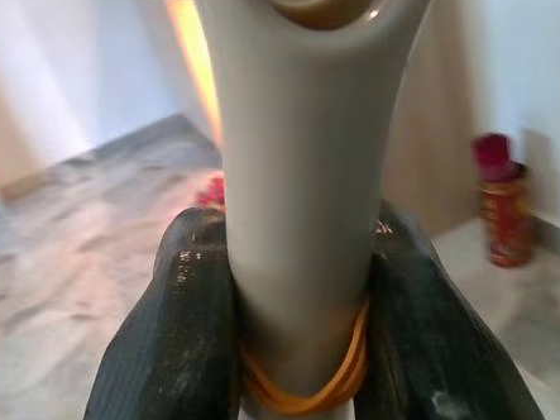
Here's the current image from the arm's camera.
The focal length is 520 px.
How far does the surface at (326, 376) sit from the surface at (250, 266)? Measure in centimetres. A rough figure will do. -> 2 centimetres
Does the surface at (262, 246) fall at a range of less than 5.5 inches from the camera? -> yep
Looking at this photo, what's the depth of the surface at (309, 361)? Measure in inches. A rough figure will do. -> 3 inches
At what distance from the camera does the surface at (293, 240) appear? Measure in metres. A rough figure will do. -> 0.06 metres
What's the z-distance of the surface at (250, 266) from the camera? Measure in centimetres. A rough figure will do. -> 7 centimetres
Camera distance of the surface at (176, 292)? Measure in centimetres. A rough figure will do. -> 6 centimetres
